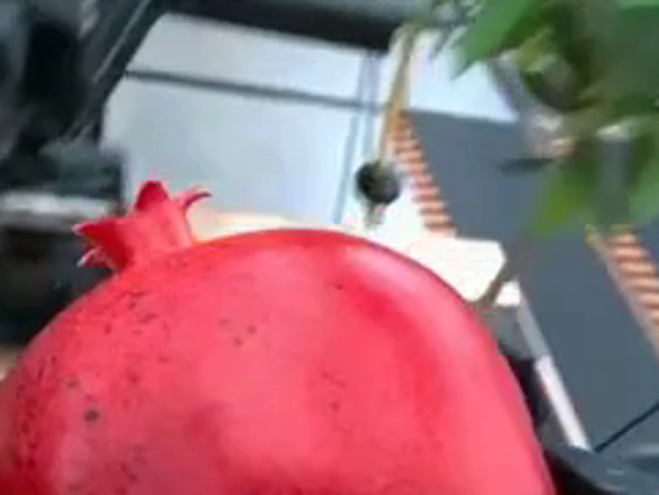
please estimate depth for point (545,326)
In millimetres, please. 2208
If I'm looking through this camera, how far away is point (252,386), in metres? 0.088
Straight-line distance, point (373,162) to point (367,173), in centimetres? 2.0
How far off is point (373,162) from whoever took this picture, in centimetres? 120.6
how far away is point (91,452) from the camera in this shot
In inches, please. 3.4
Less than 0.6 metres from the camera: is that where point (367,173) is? No.
